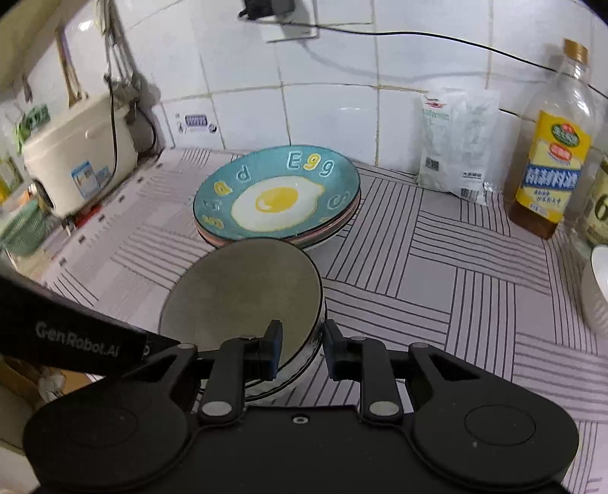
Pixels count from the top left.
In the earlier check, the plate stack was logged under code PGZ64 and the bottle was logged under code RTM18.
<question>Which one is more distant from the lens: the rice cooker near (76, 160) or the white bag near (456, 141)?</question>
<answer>The rice cooker</answer>
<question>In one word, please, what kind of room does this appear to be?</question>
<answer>Kitchen</answer>
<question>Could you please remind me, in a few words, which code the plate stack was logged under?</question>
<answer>Code PGZ64</answer>
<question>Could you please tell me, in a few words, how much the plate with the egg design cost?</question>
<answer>The photo can't show its price.</answer>
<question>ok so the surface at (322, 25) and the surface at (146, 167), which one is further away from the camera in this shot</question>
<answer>The surface at (146, 167)</answer>
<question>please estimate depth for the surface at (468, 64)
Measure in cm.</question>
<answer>24.8 cm</answer>
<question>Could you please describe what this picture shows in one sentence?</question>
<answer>A black gripper reaches towards a round grey item in front of a stack of plates, the top one decorated with a fried egg, with a bottle, a white packet and a white appliance further back.</answer>
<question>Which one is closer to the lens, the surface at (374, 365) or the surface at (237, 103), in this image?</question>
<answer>The surface at (374, 365)</answer>
